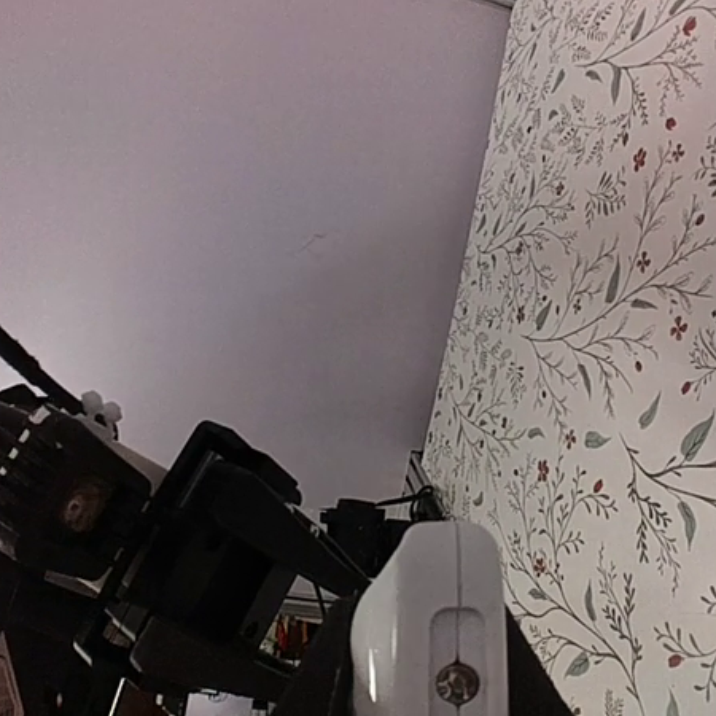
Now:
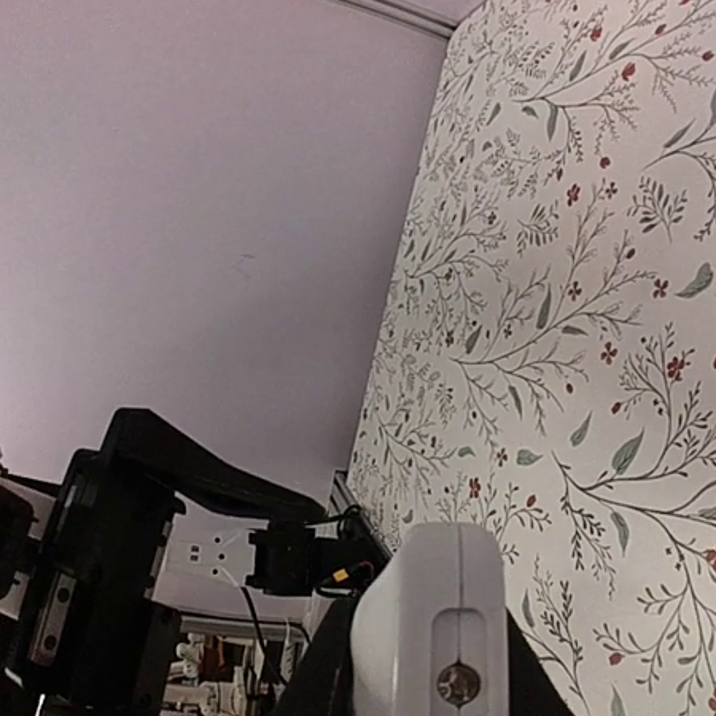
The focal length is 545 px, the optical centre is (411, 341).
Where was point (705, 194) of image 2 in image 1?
out of view
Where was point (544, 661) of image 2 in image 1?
[604, 657]
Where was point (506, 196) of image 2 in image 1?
[573, 165]
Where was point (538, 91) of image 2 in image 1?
[600, 54]
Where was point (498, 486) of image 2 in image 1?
[566, 469]
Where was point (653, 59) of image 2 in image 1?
[713, 11]
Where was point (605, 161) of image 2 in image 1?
[670, 122]
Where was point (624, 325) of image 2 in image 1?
[694, 297]
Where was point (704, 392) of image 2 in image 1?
out of view
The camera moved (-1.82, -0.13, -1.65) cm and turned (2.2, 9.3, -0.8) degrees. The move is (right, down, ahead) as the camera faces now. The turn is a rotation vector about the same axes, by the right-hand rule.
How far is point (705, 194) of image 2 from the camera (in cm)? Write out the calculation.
In image 1: out of view, so can't triangulate
Estimated depth ~ 26.8 cm
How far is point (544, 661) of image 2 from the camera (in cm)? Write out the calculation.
In image 1: (604, 657)
Lens distortion: too large to triangulate
Estimated depth ~ 30.9 cm
